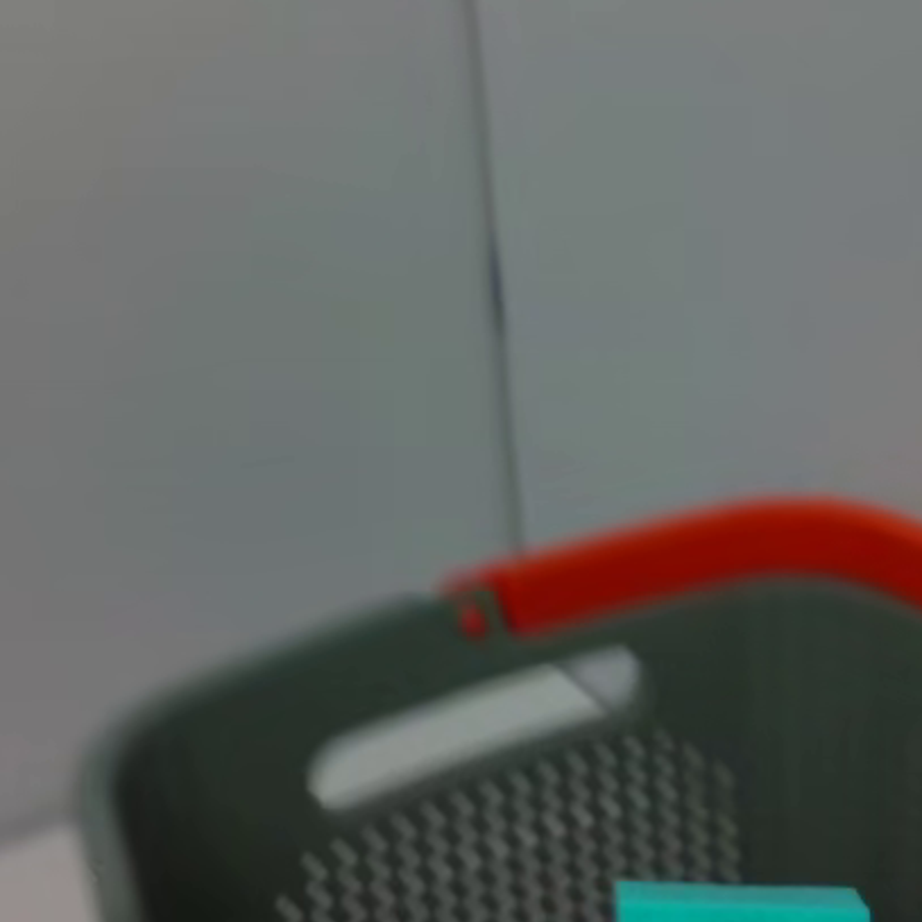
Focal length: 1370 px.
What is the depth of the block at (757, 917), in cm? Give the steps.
True span ≈ 4.3 cm
Endpoints: (617, 917), (868, 917)
Span in the image = 868 − 617 = 251 px
Depth = focal length × true span / span in the image = 1370 × 4.3 / 251 = 23.5 cm
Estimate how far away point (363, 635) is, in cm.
39.7
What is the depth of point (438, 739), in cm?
67.2
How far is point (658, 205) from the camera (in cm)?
66.9
